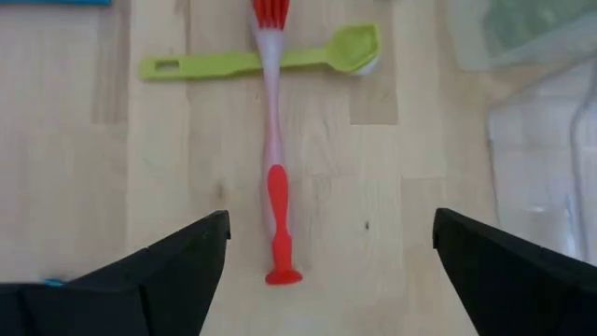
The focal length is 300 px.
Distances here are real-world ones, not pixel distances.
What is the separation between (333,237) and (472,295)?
185mm

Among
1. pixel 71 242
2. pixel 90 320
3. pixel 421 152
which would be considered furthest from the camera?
pixel 421 152

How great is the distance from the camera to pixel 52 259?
0.227 metres

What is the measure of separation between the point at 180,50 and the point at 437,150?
0.256 m

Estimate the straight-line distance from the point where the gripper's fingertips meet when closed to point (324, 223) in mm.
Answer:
162

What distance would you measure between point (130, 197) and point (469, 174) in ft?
1.028

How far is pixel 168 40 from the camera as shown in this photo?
257 millimetres

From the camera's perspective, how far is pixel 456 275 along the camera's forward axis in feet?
0.296

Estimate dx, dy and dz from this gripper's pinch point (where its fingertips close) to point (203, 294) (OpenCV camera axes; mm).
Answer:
(-38, 17, -24)

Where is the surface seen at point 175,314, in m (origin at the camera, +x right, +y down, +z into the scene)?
(-0.029, 0.034, 0.071)

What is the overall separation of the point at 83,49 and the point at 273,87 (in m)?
0.159

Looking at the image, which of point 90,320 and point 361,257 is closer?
point 90,320

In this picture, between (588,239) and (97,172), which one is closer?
(97,172)

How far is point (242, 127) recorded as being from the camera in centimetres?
26.2

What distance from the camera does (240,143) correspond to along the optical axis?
0.261 meters

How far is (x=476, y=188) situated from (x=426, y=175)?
0.056 m

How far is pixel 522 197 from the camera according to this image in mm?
308

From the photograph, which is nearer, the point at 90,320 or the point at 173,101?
the point at 90,320

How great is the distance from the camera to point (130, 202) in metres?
0.240

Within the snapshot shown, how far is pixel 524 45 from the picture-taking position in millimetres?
275

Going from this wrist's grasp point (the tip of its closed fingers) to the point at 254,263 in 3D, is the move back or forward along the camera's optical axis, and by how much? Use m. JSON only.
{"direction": "forward", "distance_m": 0.145}

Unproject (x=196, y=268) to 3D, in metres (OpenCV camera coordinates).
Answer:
(-0.028, 0.026, 0.080)

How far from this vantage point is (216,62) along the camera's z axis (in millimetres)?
254

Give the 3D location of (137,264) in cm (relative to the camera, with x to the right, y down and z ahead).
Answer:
(-3.5, 2.1, 6.5)

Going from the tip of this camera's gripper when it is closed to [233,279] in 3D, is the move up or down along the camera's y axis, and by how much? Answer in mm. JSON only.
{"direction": "down", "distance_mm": 73}

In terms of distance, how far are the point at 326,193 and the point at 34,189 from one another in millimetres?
232

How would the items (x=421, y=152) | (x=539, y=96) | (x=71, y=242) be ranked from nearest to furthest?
(x=71, y=242)
(x=421, y=152)
(x=539, y=96)
